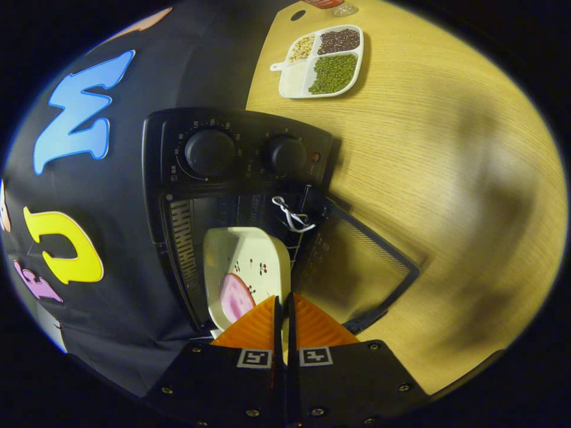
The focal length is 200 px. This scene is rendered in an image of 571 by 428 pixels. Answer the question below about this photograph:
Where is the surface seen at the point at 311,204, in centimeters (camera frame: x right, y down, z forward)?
(2.6, -1.0, 18.8)

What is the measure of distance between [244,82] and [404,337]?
1.856 feet

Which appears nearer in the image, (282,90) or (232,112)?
(232,112)

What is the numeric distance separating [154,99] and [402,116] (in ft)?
1.36

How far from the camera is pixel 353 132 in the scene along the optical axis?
0.564 ft

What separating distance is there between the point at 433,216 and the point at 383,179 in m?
0.06

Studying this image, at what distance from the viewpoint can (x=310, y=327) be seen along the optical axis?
0.297 feet

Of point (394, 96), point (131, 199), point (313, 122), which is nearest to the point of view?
point (394, 96)

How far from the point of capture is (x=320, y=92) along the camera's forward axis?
177 millimetres

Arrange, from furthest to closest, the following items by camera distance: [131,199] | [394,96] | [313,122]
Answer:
[131,199], [313,122], [394,96]

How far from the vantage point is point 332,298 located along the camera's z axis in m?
0.19

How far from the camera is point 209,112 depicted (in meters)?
0.10

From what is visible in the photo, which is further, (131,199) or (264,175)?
(131,199)

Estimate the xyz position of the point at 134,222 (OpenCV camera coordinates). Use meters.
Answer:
(-0.382, 0.020, 0.370)

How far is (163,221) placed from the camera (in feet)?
0.43

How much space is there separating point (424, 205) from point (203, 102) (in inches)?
16.67

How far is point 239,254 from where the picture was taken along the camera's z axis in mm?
182

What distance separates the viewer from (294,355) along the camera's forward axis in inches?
2.49

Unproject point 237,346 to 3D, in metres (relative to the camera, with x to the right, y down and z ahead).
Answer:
(-0.023, 0.075, 0.070)

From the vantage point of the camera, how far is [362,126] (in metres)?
0.16

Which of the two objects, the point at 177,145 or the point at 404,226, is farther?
the point at 404,226

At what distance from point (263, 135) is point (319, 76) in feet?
0.45

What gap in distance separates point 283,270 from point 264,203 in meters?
0.10
